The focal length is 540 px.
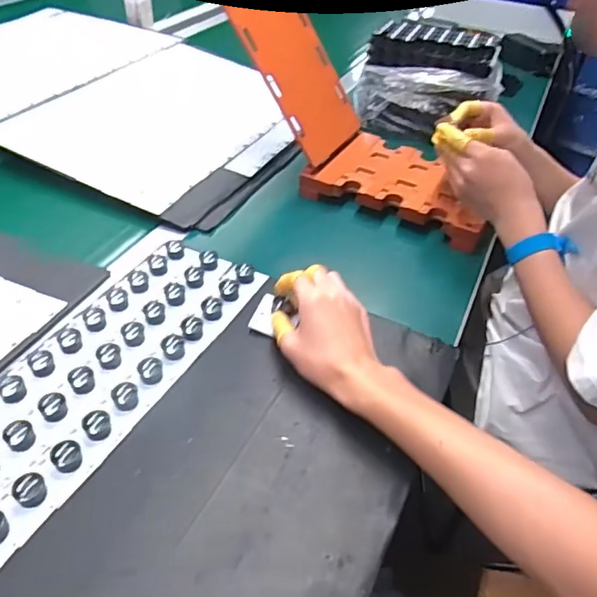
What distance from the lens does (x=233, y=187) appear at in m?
0.748

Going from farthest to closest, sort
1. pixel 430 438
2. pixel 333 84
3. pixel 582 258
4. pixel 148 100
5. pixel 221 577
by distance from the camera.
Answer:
pixel 148 100
pixel 333 84
pixel 582 258
pixel 430 438
pixel 221 577

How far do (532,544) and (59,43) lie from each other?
3.508ft

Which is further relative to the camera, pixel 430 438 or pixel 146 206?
pixel 146 206

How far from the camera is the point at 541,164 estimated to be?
71.3 centimetres

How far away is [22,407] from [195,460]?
0.164 meters

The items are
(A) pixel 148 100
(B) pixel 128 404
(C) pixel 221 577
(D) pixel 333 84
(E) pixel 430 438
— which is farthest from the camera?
(A) pixel 148 100

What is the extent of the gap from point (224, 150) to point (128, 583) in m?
0.610

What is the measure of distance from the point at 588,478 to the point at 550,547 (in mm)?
363

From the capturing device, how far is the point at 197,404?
0.482 metres

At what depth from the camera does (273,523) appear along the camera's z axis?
0.401 m

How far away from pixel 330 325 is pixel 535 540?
224mm

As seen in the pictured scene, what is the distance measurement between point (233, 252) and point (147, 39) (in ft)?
2.108

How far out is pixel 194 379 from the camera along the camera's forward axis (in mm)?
500

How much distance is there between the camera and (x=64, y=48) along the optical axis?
98.0cm

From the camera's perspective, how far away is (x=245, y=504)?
1.314 feet

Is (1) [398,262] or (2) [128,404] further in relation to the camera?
(1) [398,262]

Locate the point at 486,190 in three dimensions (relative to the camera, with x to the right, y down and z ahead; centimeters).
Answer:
(21.2, -12.2, 61.1)

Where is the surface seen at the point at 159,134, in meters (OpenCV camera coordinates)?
(-0.215, -0.254, 0.836)

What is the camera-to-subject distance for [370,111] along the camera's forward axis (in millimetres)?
873

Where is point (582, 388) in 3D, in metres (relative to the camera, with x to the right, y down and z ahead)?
(0.265, 0.085, 0.507)

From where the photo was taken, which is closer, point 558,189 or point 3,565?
point 3,565

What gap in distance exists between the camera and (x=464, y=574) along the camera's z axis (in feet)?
2.939
